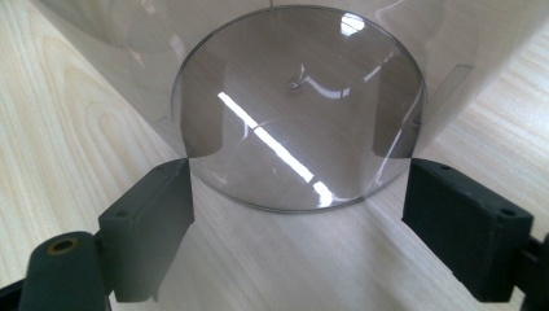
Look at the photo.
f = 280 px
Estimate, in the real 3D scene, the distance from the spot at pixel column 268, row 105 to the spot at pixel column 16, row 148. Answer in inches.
Approx. 5.6 inches
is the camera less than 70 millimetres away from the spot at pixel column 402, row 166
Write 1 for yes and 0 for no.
0
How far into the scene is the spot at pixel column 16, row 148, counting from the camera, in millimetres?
Approx. 154 millimetres
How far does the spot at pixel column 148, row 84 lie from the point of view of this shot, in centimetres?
Approx. 16.7 centimetres
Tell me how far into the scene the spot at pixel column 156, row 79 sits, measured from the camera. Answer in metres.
Approx. 0.169 metres
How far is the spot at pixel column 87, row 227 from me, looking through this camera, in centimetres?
Approx. 13.0 centimetres
